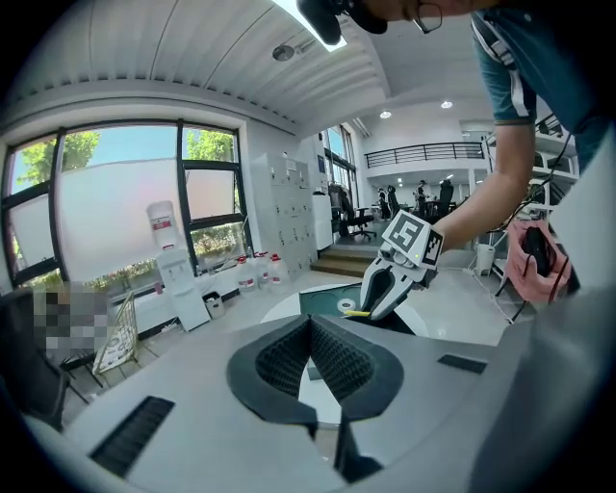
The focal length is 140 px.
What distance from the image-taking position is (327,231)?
3.493 m

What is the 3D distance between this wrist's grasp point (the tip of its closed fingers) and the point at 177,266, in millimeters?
1864

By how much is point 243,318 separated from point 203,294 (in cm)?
74.6

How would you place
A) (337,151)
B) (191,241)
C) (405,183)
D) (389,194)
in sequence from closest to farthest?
1. (191,241)
2. (389,194)
3. (337,151)
4. (405,183)

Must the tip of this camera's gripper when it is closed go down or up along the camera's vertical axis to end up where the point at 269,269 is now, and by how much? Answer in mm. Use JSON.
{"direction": "down", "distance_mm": 334}

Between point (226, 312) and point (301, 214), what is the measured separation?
210.1 centimetres

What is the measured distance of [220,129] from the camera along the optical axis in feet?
6.880

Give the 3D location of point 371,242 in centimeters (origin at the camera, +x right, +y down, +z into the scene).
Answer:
(157.7, -4.7, 353.3)

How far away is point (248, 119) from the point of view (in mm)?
2199

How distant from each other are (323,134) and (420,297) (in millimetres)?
6277

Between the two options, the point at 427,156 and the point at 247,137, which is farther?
the point at 427,156

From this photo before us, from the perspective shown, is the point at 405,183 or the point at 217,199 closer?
the point at 217,199

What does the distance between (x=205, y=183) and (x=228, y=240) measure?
1099 mm

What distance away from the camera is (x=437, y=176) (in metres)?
7.200

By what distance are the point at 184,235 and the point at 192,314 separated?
120.4 centimetres

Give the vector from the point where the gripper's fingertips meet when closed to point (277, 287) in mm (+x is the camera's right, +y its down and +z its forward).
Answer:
(-497, 624, 2074)

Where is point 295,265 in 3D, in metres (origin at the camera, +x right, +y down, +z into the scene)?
(-0.246, 0.400, 2.695)

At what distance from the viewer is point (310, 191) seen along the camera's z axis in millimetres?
2991

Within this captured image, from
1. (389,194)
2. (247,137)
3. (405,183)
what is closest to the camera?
(247,137)

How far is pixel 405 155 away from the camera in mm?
7236

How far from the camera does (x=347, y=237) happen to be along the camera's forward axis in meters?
4.380

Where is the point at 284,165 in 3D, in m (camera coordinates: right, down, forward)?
(-0.433, -1.389, 2.355)

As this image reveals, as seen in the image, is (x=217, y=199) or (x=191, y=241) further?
(x=217, y=199)

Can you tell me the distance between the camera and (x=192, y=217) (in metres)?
1.973

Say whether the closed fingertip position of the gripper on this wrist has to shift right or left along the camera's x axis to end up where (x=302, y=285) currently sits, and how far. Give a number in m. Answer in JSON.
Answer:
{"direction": "left", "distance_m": 0.118}

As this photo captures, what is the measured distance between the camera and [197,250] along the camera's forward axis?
6.739 feet

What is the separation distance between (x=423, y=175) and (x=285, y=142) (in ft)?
30.760
